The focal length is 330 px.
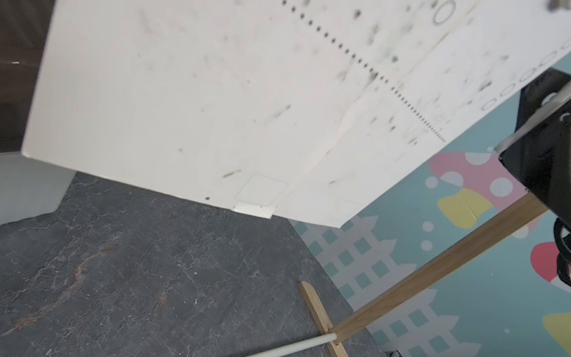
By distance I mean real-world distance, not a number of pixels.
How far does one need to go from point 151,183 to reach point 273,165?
51 millimetres

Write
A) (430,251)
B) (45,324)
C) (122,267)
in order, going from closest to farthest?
1. (45,324)
2. (122,267)
3. (430,251)

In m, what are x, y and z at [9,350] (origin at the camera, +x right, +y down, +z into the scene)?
(-0.267, 0.155, 0.268)

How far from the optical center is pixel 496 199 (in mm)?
666

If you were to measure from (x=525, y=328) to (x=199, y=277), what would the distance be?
603 mm

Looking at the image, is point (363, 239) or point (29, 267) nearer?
point (29, 267)

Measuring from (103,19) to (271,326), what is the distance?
537 mm

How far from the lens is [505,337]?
26.50 inches

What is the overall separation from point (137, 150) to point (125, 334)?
345 millimetres

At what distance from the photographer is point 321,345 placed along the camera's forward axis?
598 mm

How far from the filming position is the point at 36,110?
3.20 inches

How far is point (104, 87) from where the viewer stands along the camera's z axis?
0.086 meters

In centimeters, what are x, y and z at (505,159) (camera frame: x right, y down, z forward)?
(14.9, -1.0, 26.0)

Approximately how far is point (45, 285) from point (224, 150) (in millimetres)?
346

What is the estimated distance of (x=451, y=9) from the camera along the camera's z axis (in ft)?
0.403

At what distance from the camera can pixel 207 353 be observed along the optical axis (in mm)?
421

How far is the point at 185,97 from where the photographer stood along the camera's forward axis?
99mm

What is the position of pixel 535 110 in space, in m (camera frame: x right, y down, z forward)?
(0.142, -0.035, 0.223)

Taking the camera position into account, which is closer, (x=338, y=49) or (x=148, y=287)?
(x=338, y=49)

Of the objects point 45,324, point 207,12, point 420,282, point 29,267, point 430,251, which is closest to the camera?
point 207,12

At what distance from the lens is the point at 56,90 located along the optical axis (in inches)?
3.19

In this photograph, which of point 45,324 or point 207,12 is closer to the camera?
point 207,12
